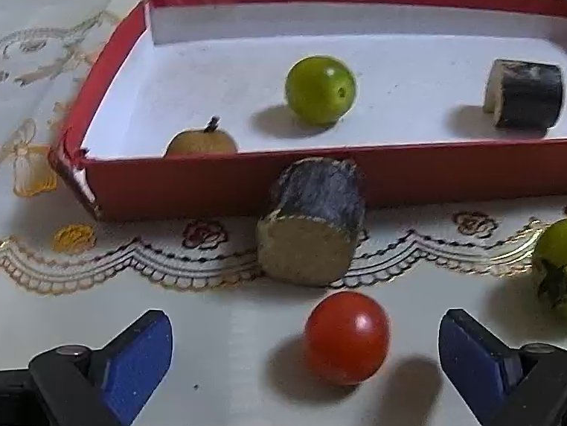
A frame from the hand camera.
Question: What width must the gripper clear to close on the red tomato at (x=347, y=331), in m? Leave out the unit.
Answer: 0.024

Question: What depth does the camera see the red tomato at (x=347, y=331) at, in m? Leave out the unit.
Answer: 0.151

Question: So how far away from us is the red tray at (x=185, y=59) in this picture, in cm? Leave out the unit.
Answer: 34.0

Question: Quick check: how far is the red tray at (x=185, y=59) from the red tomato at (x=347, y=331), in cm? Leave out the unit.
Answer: 24.1

